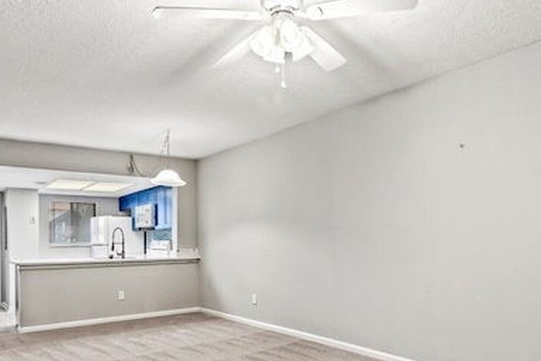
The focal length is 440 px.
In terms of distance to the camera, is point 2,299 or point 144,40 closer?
point 144,40

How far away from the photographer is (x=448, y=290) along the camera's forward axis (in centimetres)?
340

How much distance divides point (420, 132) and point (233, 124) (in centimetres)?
203

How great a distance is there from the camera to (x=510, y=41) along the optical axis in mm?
3078

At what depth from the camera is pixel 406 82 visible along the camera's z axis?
3763 millimetres

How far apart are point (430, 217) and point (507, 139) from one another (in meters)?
0.79

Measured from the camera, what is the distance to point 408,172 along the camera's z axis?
3799 millimetres

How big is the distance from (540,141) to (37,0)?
316 centimetres

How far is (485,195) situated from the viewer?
3260mm

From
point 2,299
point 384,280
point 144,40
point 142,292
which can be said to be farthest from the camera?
point 2,299

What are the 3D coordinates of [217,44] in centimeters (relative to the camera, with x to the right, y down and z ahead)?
(-35, -87, 295)

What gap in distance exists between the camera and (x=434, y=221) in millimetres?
3554

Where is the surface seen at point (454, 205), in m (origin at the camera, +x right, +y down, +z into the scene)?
(1.41, 0.21, 3.44)

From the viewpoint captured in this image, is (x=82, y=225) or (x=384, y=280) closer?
(x=384, y=280)

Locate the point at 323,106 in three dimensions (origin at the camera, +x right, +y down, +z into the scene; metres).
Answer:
(0.51, -0.70, 4.37)

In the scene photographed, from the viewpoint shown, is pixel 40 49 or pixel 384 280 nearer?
pixel 40 49

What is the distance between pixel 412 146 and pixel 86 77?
8.85ft

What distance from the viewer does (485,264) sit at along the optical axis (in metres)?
3.20

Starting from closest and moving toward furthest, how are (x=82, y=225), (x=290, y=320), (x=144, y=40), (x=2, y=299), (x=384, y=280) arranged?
(x=144, y=40)
(x=384, y=280)
(x=290, y=320)
(x=2, y=299)
(x=82, y=225)

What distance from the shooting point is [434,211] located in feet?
11.7

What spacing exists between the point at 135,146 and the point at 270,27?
3.98 meters

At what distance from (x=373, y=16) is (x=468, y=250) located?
1829mm

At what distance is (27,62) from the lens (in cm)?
315
